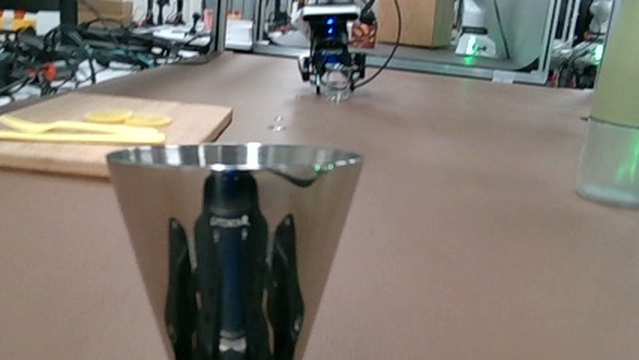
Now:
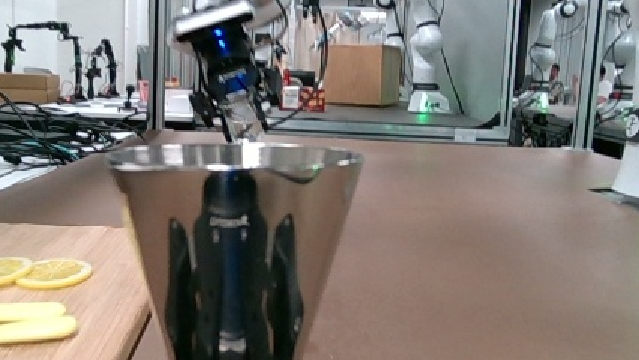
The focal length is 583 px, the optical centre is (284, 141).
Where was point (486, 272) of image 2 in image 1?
[449, 151]
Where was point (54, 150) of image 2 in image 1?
[135, 59]
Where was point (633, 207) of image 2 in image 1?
hidden
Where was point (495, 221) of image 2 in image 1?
[479, 128]
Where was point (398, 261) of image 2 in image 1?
[386, 140]
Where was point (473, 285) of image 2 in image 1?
[434, 155]
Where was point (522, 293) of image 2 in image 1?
[468, 162]
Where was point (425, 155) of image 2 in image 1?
[450, 85]
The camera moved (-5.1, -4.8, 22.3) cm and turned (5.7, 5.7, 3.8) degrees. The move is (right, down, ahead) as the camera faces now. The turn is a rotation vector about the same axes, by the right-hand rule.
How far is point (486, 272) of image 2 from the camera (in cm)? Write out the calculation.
In image 1: (449, 151)
Lens distortion: small
Without the rotation = (449, 151) rotated by (-5.7, -5.7, -3.8) degrees = (391, 200)
Parallax in x = 391 - 486 = -95 px
Pixels from centre = 391 - 284 = 107 px
Depth = (focal length × move right - pixels from centre × move ahead) / parallax = (583 × (-5.1) - 107 × 22.3) / (-95) = (-2973.3 - 2386.1) / (-95) = -5359.4 / (-95) = 56.4 cm
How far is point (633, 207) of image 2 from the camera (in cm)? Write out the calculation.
In image 1: hidden, so can't triangulate
Depth by eye ≈ 87.8 cm
